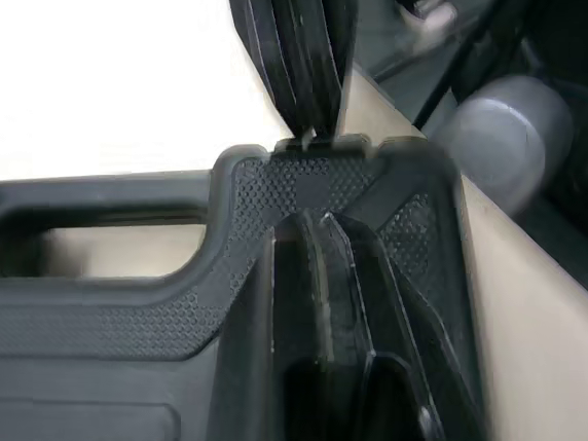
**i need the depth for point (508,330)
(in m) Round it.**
About 0.11 m

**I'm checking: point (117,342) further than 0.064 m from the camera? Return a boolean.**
True

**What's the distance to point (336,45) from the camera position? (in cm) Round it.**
About 10 cm

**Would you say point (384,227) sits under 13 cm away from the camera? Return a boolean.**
True

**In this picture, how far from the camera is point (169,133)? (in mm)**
About 176 mm

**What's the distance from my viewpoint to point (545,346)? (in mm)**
About 112 mm

